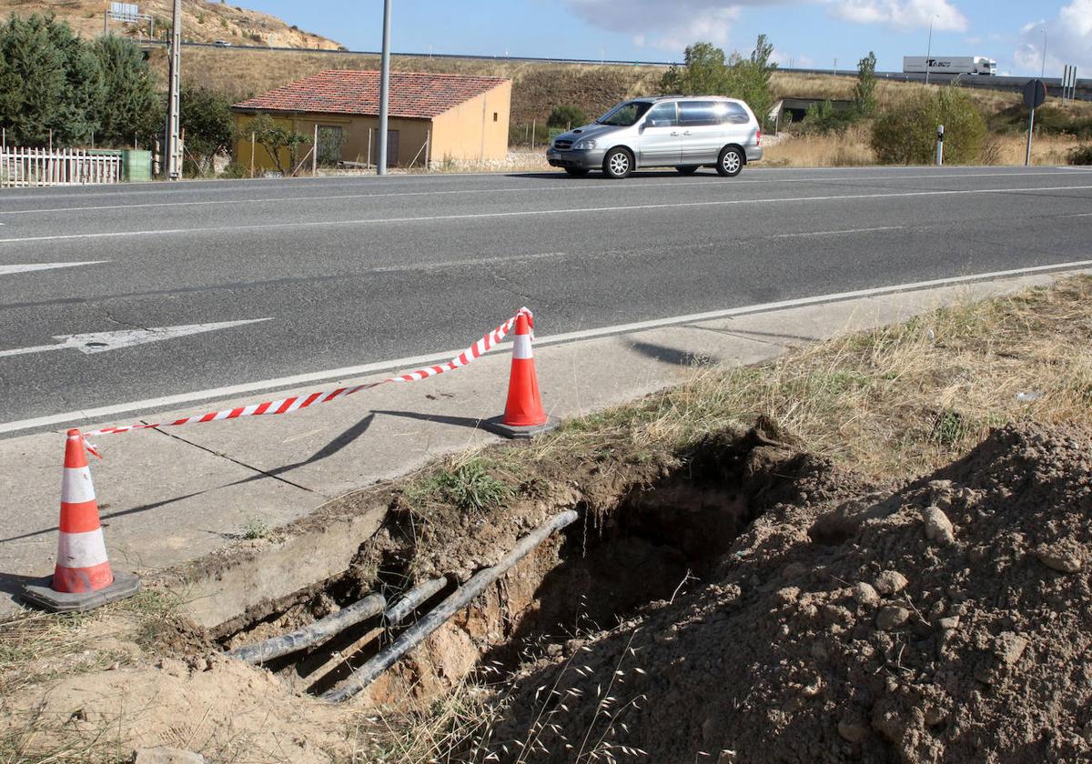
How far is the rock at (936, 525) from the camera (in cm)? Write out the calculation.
Edge pixels: (936, 506), (936, 544)
Physical size ~ 10.7 cm
Size in the image = 544 - 506 = 38 px
Focal length ~ 1040 px
Distance from the camera = focal length * physical size / size in the image = 1040 * 10.7 / 38 = 292.8 cm
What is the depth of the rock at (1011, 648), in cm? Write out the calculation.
Edge pixels: (994, 646), (1027, 646)
Physical size ~ 8.1 cm
Size in the image = 1027 - 994 = 33 px
Distance from the camera = focal length * physical size / size in the image = 1040 * 8.1 / 33 = 255.3 cm
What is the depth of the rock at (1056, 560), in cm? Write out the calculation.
Edge pixels: (1035, 550), (1081, 567)
Physical size ~ 12.6 cm
Size in the image = sqrt((1081 - 1035)**2 + (567 - 550)**2) = 49 px
Distance from the camera = focal length * physical size / size in the image = 1040 * 12.6 / 49 = 267.4 cm
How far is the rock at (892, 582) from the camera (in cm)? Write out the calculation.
Edge pixels: (873, 583), (908, 582)
Physical size ~ 9.5 cm
Size in the image = sqrt((908 - 873)**2 + (583 - 582)**2) = 35 px
Distance from the camera = focal length * physical size / size in the image = 1040 * 9.5 / 35 = 282.3 cm
